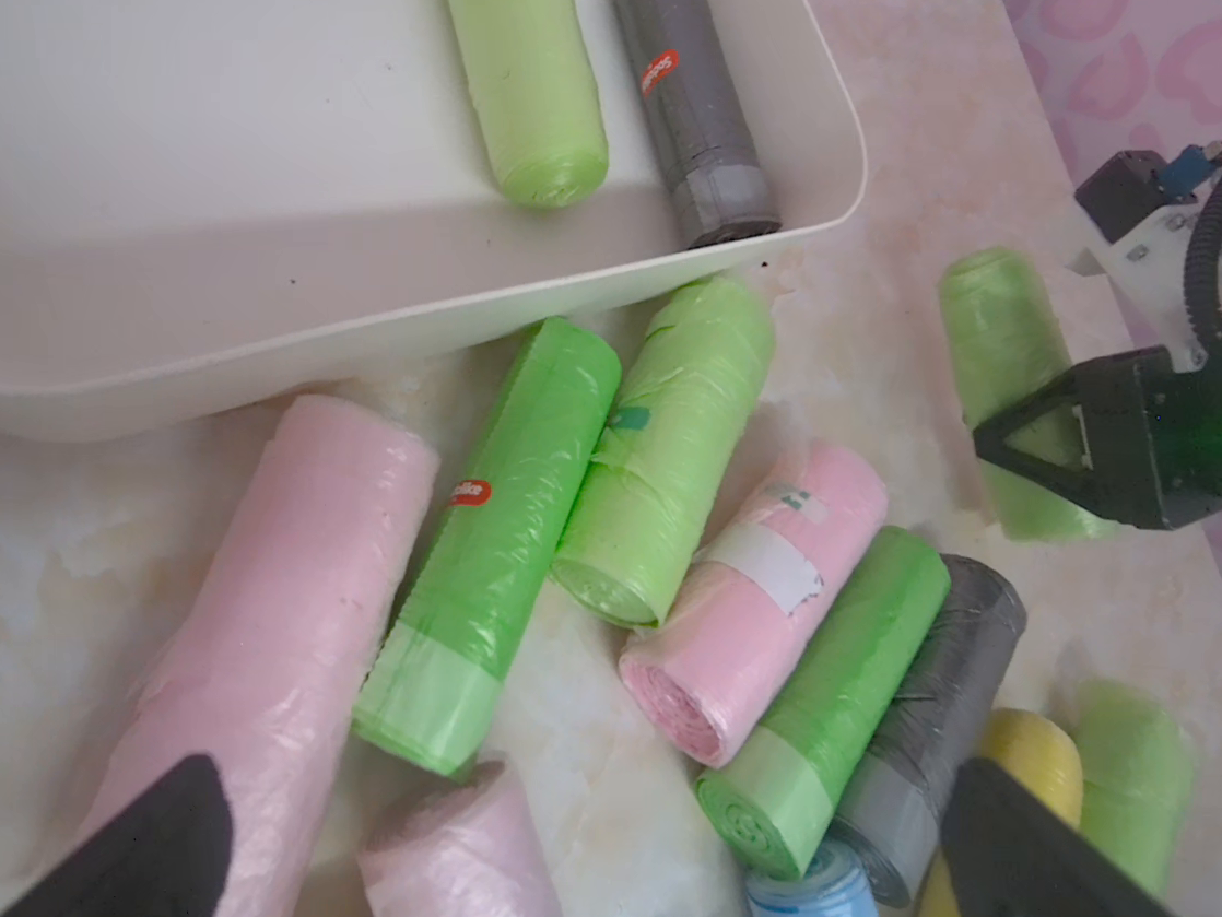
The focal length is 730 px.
**Question:** Out of the grey roll at <888, 821> and the pale green roll at <429, 697>, which is closer in?
**Answer:** Closer: the pale green roll

**Question:** What's the minimum gripper opening that fits around the pale green roll at <429, 697>?
**Answer:** 3.8 cm, roughly.

**Question:** Can you estimate how long the pale green roll at <429, 697> is?
**Answer:** Roughly 14.3 cm.

